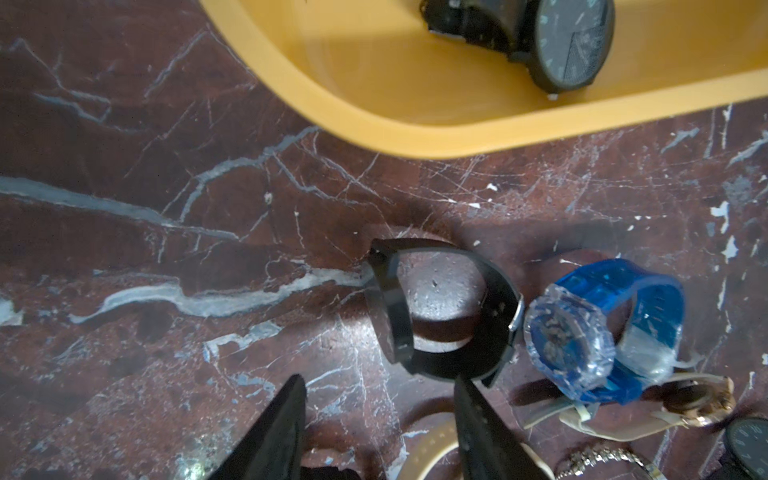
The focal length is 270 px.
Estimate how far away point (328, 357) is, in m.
0.132
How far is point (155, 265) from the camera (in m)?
0.115
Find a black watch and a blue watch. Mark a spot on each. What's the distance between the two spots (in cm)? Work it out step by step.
Black watch: pixel (476, 361), depth ≈ 12.5 cm
Blue watch: pixel (601, 372), depth ≈ 11.2 cm
Offset across the image ≈ 4.8 cm
Depth offset = 12.5 − 11.2 = 1.3 cm
Straight-line distance = √(offset across the image² + depth offset²) = √(4.8² + 1.3²) = 5.0 cm
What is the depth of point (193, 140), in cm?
10.8
